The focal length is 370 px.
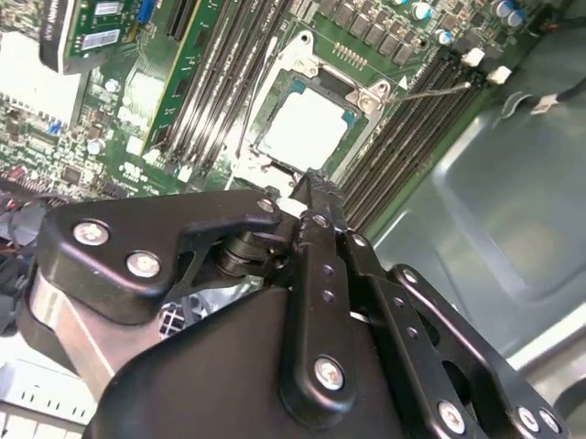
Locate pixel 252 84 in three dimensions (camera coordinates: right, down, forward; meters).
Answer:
(-0.024, -0.083, 0.225)

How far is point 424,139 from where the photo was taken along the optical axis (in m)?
0.242

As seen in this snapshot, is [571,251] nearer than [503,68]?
Yes

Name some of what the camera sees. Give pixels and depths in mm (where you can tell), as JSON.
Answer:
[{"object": "thin wire lever", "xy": [440, 91]}, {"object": "motherboard", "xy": [138, 91], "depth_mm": 229}]

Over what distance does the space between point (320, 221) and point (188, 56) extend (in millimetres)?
131

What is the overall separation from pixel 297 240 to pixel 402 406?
0.054 m

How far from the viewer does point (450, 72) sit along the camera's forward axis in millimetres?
217

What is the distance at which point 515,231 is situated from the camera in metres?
0.171

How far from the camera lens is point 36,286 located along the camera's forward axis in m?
0.071

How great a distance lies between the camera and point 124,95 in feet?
0.759

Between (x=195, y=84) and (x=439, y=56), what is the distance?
0.147 m

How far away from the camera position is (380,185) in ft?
0.850

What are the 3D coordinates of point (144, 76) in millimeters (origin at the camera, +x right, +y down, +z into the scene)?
(-91, -88, 225)

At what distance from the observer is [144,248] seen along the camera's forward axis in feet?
0.241

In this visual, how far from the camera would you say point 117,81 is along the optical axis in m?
0.227

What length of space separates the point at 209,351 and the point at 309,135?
0.189 m

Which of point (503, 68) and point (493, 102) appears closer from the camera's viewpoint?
point (503, 68)

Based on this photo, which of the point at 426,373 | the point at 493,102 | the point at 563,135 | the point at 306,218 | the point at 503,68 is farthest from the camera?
the point at 493,102
